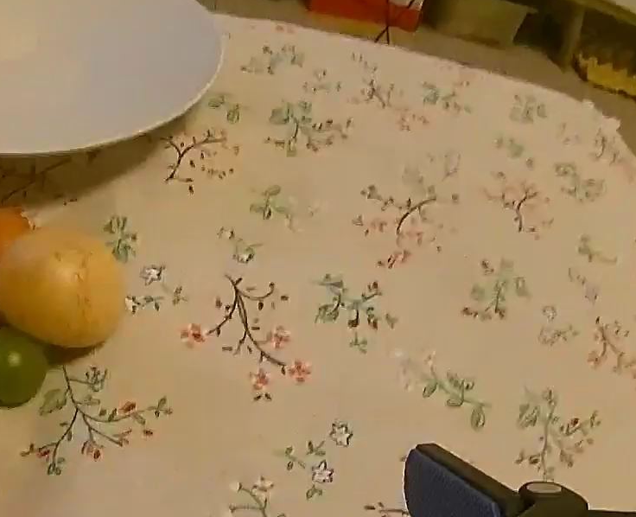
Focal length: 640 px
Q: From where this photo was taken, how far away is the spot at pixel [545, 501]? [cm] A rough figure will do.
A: 9 cm
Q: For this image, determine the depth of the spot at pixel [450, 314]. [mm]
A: 304 mm
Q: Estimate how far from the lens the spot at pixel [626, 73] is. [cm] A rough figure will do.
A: 139 cm
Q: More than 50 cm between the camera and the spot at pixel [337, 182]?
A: no
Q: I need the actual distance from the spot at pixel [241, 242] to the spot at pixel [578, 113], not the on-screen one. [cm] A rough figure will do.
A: 35 cm
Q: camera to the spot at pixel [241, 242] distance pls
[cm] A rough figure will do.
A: 30 cm
